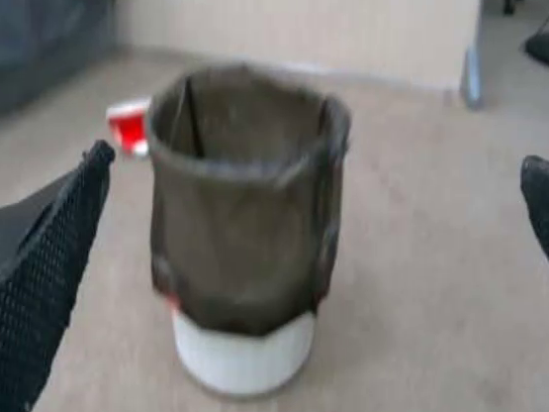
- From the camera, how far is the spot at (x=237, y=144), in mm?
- 724 millimetres from the camera.
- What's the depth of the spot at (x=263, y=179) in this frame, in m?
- It's roughly 0.485 metres from the lens.
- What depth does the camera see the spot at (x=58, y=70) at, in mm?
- I'd say 1407 millimetres.
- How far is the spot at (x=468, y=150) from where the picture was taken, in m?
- It's 1.200 metres away.
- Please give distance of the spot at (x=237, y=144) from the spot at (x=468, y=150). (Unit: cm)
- About 72.0 centimetres.
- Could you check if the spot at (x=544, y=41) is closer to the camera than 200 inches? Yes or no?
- Yes.
